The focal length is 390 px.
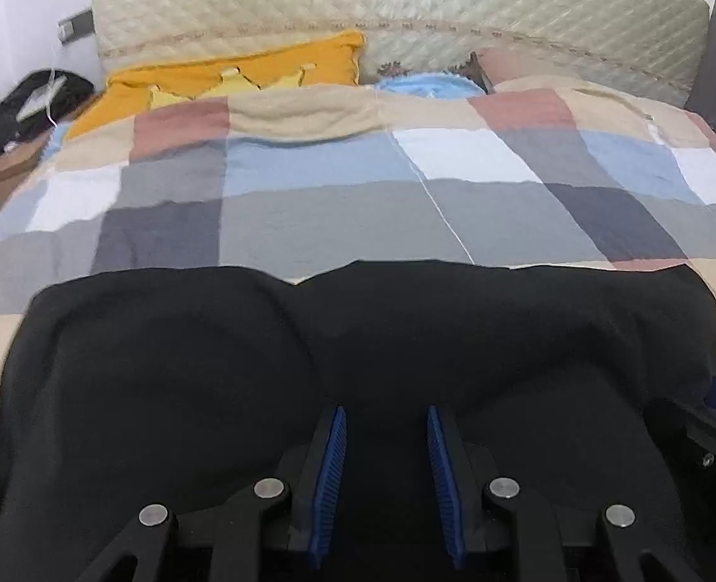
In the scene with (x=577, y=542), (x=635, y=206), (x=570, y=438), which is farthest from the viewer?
(x=635, y=206)

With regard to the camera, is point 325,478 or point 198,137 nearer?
point 325,478

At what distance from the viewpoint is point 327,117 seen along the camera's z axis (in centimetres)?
58.5

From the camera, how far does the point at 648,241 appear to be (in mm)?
429

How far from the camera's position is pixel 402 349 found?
121 mm

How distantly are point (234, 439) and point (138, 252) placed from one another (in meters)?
0.377

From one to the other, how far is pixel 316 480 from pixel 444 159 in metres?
0.529

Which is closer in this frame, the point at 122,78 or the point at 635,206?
the point at 635,206

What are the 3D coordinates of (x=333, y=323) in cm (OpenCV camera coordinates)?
(-0.8, 1.1, 12.6)

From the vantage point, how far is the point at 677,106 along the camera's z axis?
801 mm

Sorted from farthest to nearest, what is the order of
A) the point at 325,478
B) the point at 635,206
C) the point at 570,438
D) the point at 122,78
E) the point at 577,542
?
the point at 122,78 → the point at 635,206 → the point at 570,438 → the point at 325,478 → the point at 577,542

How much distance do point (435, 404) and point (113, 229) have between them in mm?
481

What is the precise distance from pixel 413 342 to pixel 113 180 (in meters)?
0.583

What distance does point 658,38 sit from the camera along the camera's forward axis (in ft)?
2.192

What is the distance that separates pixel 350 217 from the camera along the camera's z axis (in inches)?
17.25

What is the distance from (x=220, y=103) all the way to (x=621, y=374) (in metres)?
0.643

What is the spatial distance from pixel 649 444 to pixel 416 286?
109 millimetres

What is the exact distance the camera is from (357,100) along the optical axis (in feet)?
1.978

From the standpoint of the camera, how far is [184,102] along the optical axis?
55.6 cm

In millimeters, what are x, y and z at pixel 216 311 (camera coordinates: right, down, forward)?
(-49, 7, 128)

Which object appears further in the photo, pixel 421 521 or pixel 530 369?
pixel 530 369

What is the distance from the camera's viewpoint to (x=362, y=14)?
0.732m

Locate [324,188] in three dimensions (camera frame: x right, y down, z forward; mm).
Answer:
(-43, -129, 480)
